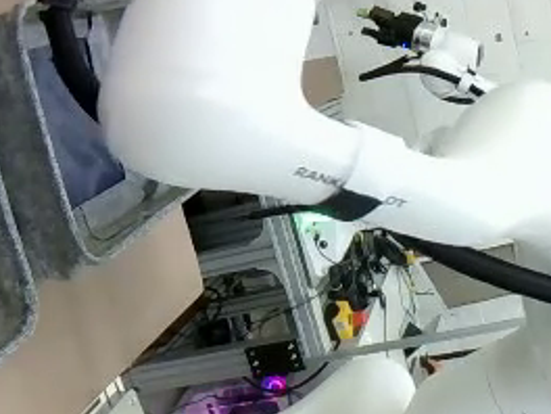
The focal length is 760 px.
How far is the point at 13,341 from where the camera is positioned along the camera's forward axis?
48.3 cm

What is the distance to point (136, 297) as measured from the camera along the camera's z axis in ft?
2.664

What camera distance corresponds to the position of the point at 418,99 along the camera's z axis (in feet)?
10.337

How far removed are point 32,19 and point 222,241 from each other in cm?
141.9

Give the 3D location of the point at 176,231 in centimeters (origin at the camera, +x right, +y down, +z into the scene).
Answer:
(-12.3, 2.8, 93.6)

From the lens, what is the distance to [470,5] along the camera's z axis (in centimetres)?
322.2

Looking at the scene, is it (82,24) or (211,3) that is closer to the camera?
(211,3)

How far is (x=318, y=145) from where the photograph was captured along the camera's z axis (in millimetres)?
361

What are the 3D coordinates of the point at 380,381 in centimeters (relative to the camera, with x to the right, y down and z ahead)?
(11.6, 19.3, 82.2)

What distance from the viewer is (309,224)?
196.9 centimetres

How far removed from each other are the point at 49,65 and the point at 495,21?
2827 millimetres

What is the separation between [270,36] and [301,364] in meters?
1.716

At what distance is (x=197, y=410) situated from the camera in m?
2.637

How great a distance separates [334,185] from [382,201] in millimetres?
28

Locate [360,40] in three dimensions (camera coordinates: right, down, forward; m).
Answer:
(0.344, -0.712, 3.184)

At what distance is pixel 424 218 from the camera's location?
0.388m

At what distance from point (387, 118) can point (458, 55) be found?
4.480 feet

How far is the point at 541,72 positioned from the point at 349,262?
1.622 m

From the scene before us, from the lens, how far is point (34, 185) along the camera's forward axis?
577 millimetres
